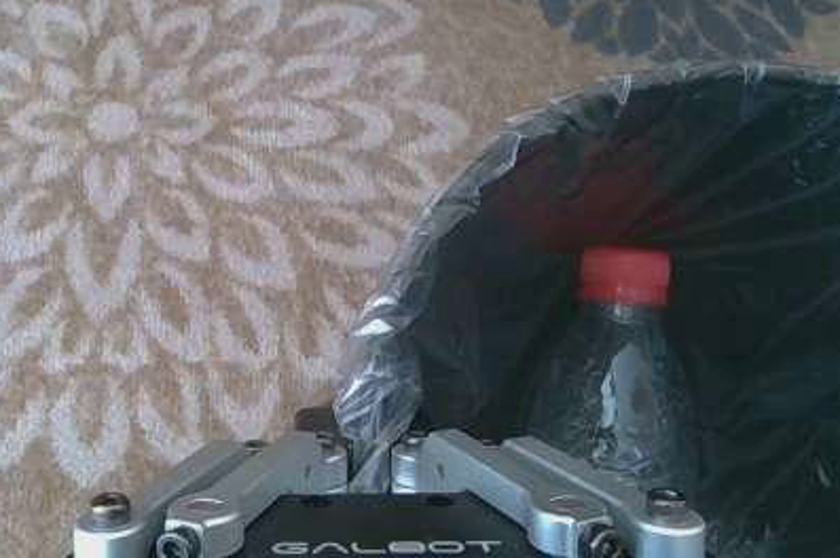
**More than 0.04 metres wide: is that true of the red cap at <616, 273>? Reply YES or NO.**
NO.

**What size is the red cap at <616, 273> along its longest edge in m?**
0.026 metres.

